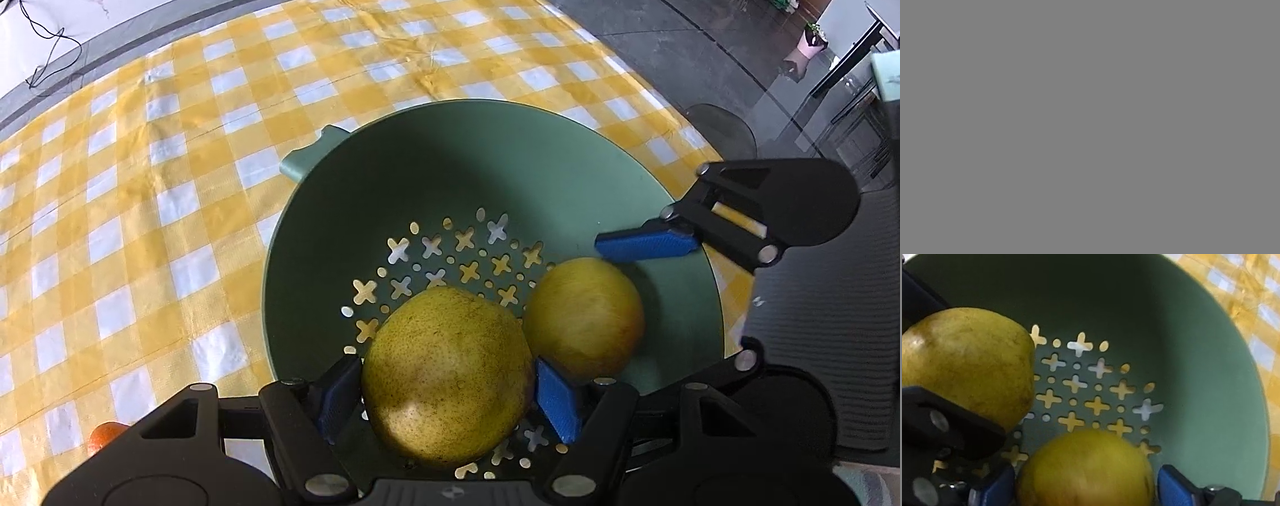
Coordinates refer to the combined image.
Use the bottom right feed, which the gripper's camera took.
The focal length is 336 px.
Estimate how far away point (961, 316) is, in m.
0.125
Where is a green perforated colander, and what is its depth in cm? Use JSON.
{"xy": [1180, 304], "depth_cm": 18.3}
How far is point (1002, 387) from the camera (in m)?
0.125
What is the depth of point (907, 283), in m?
0.126
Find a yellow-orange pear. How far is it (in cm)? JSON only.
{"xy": [1085, 486], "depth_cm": 11.9}
